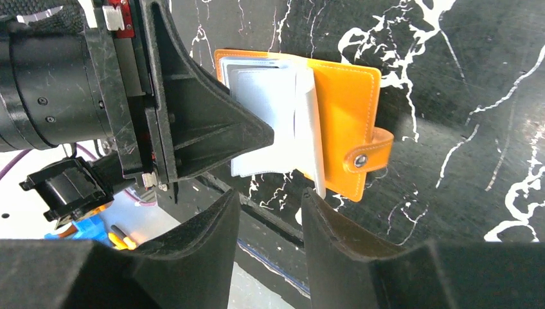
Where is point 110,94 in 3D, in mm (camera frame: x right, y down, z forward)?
(-74, -29, 126)

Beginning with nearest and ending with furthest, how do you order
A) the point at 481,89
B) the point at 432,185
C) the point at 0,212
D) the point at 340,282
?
1. the point at 340,282
2. the point at 481,89
3. the point at 432,185
4. the point at 0,212

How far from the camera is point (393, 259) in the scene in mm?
41

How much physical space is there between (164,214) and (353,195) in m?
0.396

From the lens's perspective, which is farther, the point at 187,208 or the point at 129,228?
the point at 129,228

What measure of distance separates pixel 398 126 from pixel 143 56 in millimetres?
170

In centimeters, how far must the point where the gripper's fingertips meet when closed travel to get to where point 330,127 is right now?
8.7

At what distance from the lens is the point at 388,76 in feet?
0.623

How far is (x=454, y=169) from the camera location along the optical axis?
193mm

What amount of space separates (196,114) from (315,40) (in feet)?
0.351

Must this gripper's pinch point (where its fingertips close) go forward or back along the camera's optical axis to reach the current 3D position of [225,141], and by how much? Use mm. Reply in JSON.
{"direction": "forward", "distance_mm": 37}

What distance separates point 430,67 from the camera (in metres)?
0.173

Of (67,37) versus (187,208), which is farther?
(187,208)

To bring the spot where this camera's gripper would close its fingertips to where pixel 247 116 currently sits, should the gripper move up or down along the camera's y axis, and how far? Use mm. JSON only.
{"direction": "up", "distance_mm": 46}

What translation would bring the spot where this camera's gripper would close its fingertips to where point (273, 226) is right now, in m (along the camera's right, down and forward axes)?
(0.002, 0.067, 0.197)

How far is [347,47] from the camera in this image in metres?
0.196

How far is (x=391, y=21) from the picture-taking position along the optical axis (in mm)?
174

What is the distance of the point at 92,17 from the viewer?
113 mm

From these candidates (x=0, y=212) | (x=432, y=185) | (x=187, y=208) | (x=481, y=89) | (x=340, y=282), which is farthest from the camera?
(x=187, y=208)

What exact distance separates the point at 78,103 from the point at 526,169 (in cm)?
25.4

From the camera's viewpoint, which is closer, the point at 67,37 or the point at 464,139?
the point at 67,37

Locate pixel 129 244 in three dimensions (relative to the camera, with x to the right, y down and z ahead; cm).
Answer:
(-35.6, 21.7, 68.6)

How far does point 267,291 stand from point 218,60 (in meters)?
0.335

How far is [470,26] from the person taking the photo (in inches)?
6.06

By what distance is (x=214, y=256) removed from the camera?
0.083m

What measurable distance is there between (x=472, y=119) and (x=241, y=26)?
7.34 inches

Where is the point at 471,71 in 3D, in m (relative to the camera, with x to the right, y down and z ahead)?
(0.117, -0.051, 0.163)
